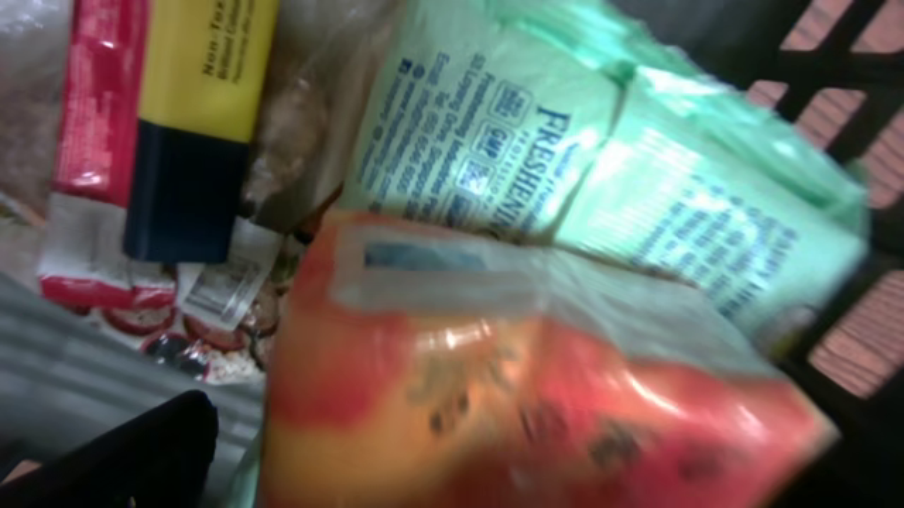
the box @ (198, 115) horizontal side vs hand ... left
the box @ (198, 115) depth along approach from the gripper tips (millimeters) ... 40
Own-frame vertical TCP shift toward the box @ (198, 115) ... up
